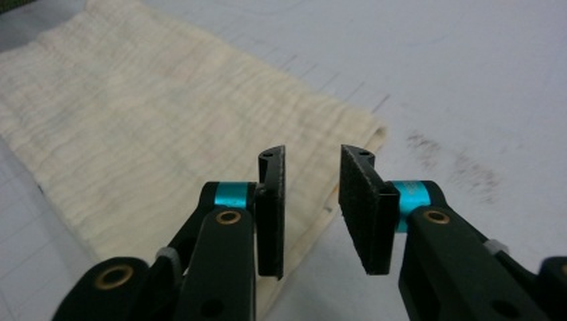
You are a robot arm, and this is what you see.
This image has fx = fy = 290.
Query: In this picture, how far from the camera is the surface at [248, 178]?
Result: Its depth is about 6.1 in.
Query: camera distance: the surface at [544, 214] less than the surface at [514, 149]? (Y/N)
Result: Y
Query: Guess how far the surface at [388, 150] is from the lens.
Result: Looks like 6.3 in.
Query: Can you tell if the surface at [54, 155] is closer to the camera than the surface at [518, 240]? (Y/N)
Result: N
